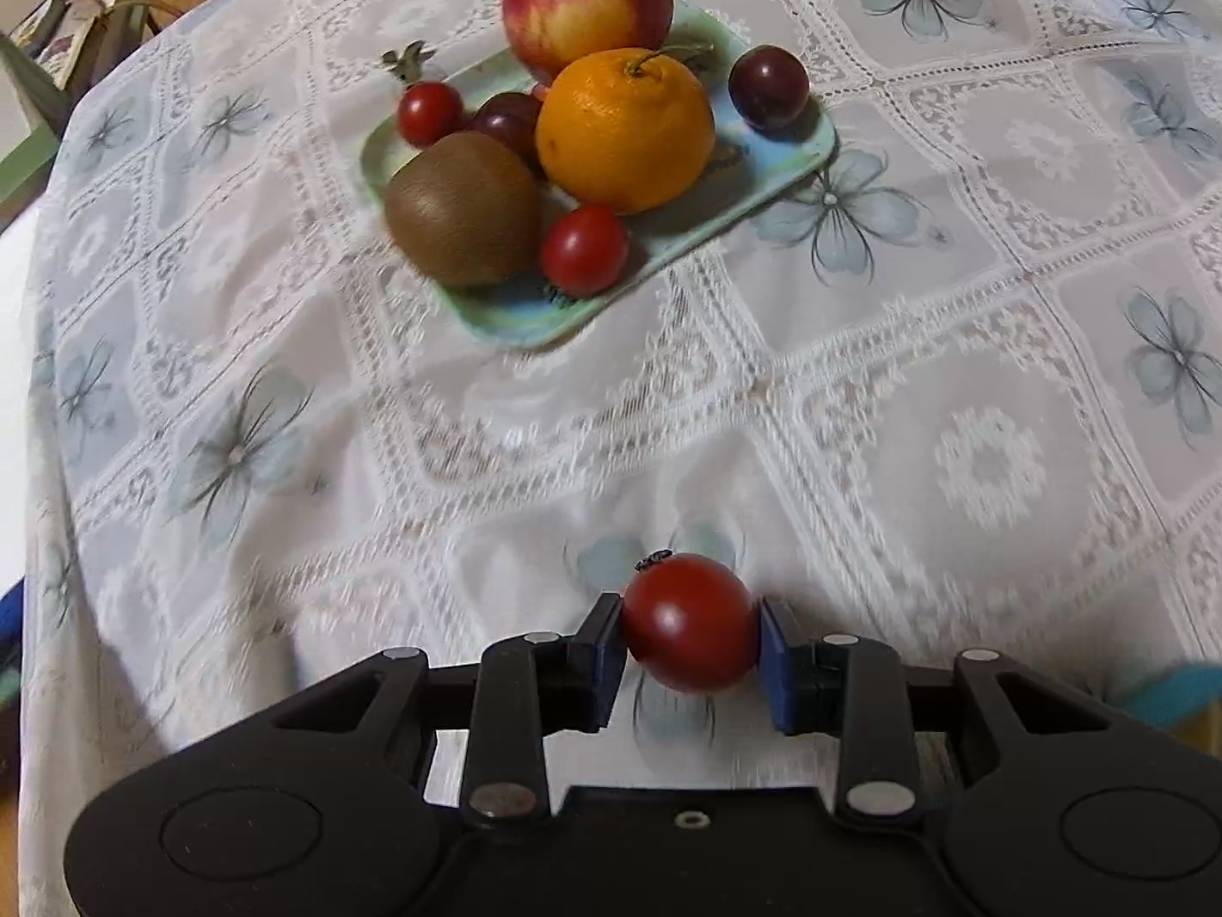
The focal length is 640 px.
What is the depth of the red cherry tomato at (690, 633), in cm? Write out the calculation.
True size ≈ 3.2 cm
Opposite edges: (688, 692), (694, 553)
Size in pixels = √((694 − 688)² + (692 − 553)²) = 139 px
Distance = focal length × true size / size in pixels = 640 × 3.2 / 139 = 14.7 cm
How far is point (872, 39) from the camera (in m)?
0.28
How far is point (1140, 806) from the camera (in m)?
0.05
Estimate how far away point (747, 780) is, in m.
0.19
